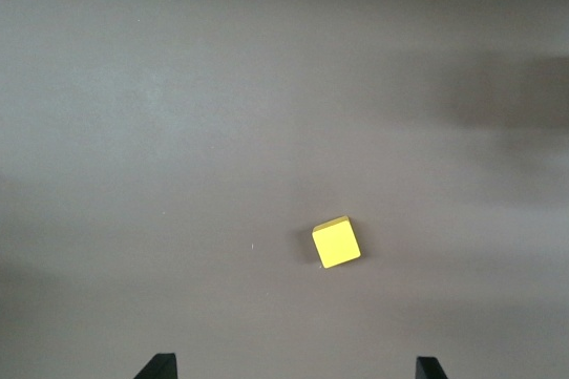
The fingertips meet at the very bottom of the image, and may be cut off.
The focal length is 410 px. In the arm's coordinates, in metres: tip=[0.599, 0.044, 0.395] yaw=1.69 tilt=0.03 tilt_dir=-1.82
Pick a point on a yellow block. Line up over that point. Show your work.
Yellow block: pixel (335, 238)
Going straight down, the gripper lands at: (324, 237)
Offset right in the picture ≈ 0.014 m
Offset up in the picture ≈ -0.001 m
Picture right, in the arm's axes = (cos(yaw), sin(yaw)) = (cos(1.69), sin(1.69)) = (-0.119, 0.993)
Picture up, in the arm's axes = (-sin(yaw), cos(yaw)) = (-0.993, -0.119)
Move = offset right × picture right + offset up × picture up = 0.014 × (-0.119, 0.993) + (-0.001) × (-0.993, -0.119) = (-0.001, 0.014) m
New position = tip + move = (0.599, 0.044) + (-0.001, 0.014) = (0.598, 0.058) m
Length of the move = √((-0.001)² + 0.014²) = 0.014 m
Lined up already (within 0.02 m)? 0.014 < 0.02, so yes
